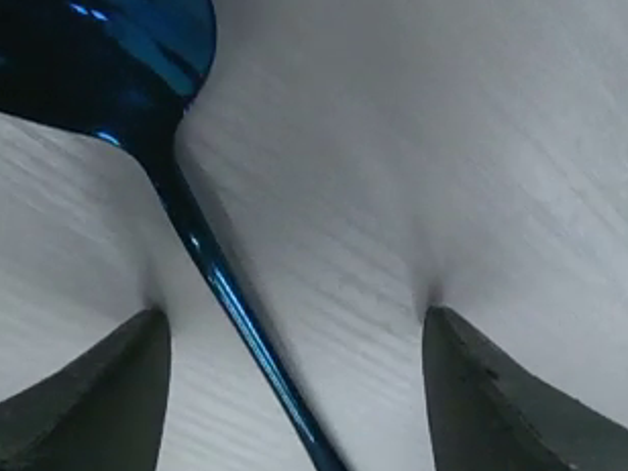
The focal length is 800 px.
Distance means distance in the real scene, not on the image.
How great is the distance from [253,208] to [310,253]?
0.047 ft

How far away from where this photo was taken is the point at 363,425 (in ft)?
0.58

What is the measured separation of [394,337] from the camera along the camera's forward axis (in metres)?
0.16

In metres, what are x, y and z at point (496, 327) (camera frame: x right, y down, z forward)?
(0.035, 0.018, 0.155)

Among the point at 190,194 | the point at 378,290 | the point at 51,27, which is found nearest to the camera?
the point at 51,27

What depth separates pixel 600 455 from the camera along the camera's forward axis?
8.2 cm

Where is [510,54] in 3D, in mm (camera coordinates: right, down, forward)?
(28, -25, 111)

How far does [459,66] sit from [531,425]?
0.05m

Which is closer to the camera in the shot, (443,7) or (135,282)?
(443,7)

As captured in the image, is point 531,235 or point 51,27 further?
point 531,235

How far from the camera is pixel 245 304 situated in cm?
14.4

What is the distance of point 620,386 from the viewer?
171mm

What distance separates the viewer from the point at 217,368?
161 millimetres

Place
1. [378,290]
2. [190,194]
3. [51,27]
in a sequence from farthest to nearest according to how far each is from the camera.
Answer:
[378,290] > [190,194] > [51,27]

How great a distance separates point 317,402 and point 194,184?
6.6 centimetres

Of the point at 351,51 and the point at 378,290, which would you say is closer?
the point at 351,51

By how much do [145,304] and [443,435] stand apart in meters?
0.06

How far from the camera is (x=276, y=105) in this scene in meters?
0.12

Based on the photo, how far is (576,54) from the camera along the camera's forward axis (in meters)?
0.11

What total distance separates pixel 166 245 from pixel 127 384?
31mm

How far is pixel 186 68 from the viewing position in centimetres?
10.3

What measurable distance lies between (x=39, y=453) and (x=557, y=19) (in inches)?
3.31

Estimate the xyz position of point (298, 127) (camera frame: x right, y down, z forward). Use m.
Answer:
(-0.002, -0.016, 0.119)
